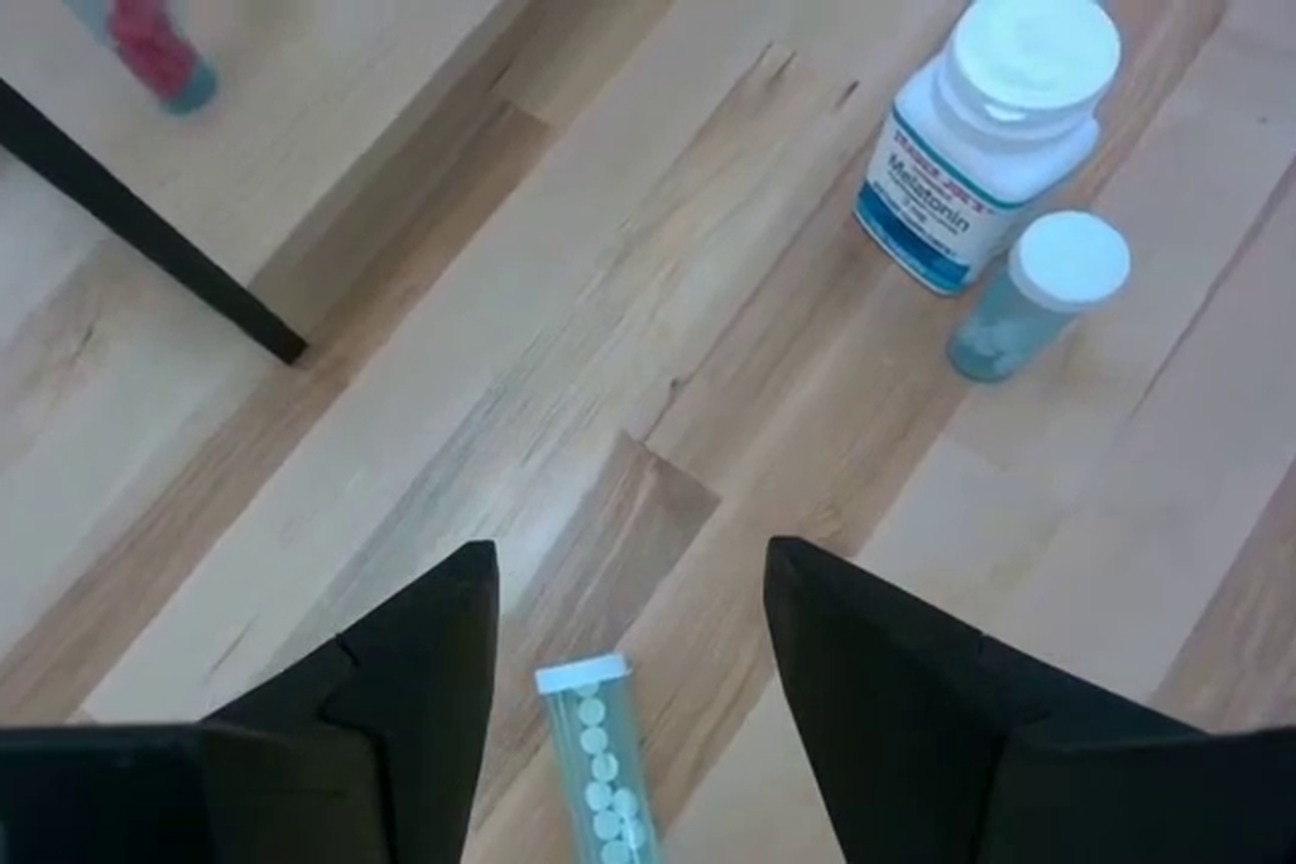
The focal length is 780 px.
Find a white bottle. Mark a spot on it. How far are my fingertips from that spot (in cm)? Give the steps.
Where the fingertips would meet: at (631, 575), depth ≈ 11.0 cm
White bottle: at (985, 121), depth ≈ 19.5 cm
Ahead = object depth - fingertip depth = 19.5 - 11.0 = 8.5 cm
Right of the fingertips ≈ 9.8 cm
Down from the fingertips ≈ -10.0 cm
Distance = sqrt(ahead^2 + right^2 + down^2) = sqrt(8.5^2 + 9.8^2 + (-10.0)^2) = 16.4 cm
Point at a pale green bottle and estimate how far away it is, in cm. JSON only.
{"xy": [594, 766], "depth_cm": 21.7}
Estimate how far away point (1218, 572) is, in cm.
22.7
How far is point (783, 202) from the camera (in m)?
0.281
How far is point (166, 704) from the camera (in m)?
0.257
